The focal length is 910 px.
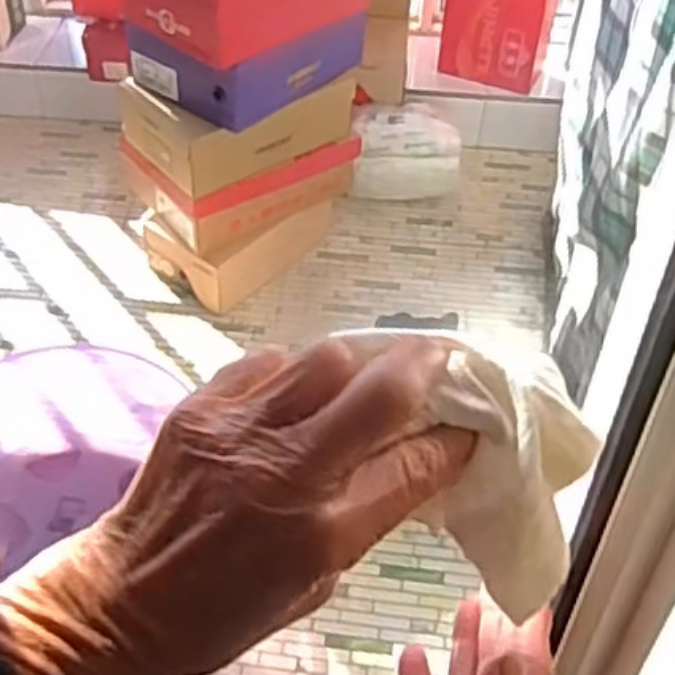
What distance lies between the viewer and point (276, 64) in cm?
126.3

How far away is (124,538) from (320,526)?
6.5 centimetres

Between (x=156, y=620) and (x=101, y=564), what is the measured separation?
25 millimetres

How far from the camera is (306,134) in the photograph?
1429mm

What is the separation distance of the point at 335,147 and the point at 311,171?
5.7 cm

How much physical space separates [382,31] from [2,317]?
35.73 inches

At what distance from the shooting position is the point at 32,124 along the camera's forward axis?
190.0cm

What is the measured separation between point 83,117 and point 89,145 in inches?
5.54

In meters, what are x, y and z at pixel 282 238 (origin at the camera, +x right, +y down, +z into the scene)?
(-0.095, -0.172, 1.525)

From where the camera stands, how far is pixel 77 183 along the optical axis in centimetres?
172.3

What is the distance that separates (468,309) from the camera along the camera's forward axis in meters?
1.558

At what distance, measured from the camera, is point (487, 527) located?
30.5cm

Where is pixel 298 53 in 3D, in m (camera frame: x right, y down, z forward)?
(-0.057, -0.415, 1.279)

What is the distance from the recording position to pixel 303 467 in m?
0.269

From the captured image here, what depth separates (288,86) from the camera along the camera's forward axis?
4.335ft

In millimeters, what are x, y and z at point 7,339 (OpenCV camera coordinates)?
(-532, 0, 1442)

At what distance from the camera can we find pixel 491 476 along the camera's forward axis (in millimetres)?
306

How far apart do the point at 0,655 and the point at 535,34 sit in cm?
166.8
